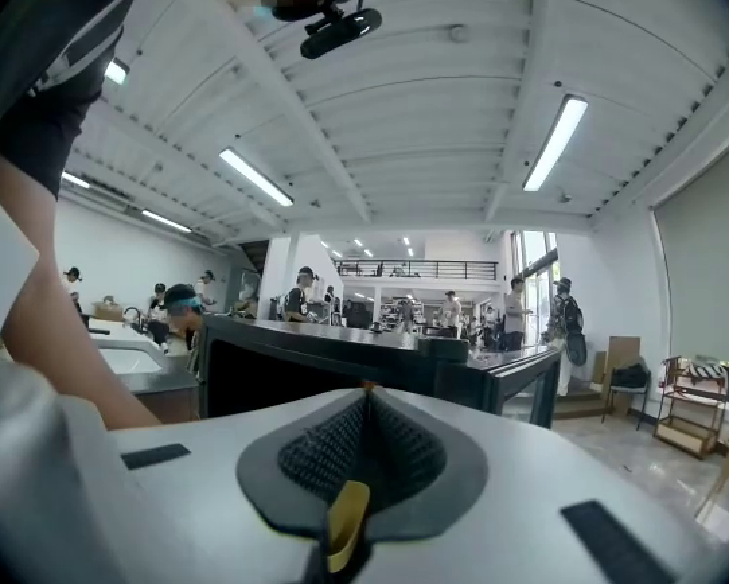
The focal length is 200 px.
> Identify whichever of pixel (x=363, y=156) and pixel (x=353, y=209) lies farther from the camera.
pixel (x=353, y=209)
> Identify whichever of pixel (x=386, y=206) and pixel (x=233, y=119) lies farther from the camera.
pixel (x=386, y=206)
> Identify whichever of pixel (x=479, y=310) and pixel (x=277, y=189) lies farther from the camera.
pixel (x=479, y=310)
